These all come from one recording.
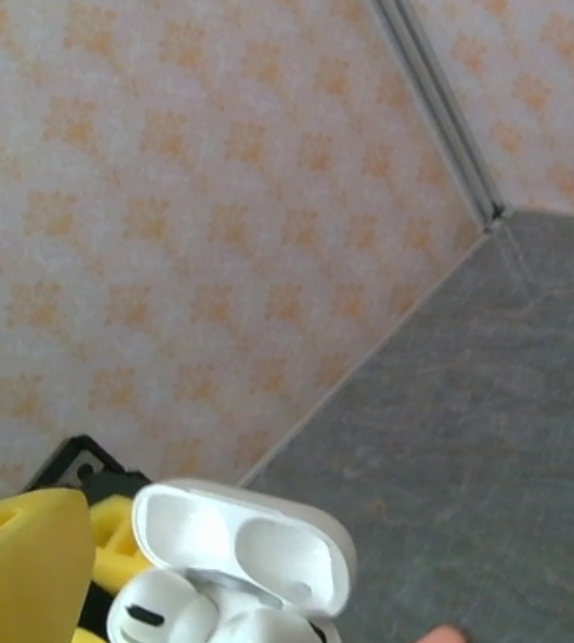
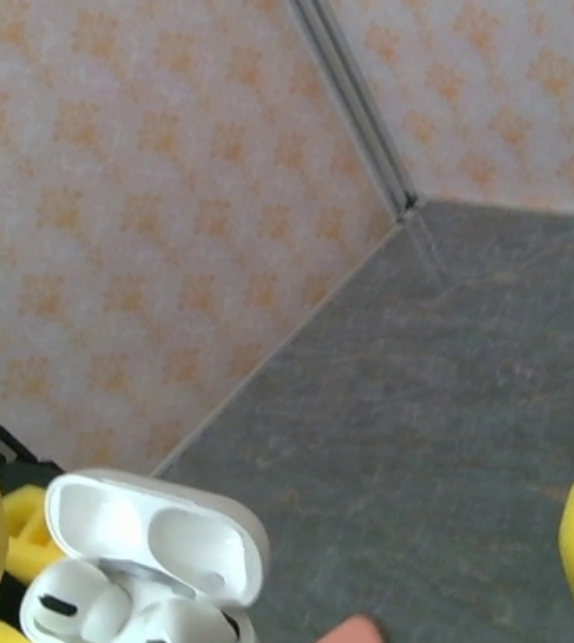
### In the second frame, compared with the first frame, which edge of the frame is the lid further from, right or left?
Right.

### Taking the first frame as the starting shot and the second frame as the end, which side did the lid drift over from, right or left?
Right.

